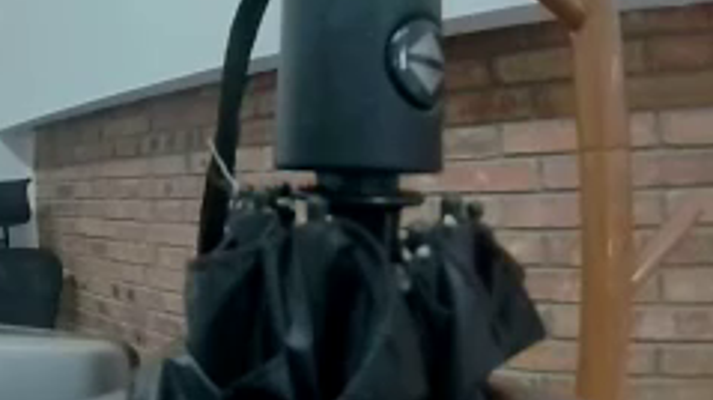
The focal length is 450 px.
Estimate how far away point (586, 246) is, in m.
0.258
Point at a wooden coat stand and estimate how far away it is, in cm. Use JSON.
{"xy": [601, 120], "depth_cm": 24.6}
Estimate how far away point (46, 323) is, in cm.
123.4
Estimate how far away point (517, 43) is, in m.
0.678
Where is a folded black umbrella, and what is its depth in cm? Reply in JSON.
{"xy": [329, 386], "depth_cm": 7.6}
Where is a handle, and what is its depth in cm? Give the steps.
Pixel: (359, 49)
Edges: (278, 20), (440, 20)
Size in pixels = 440 - 278 = 162 px
Physical size: about 3.6 cm
Distance from the camera = focal length * physical size / size in pixels = 450 * 3.6 / 162 = 10.0 cm
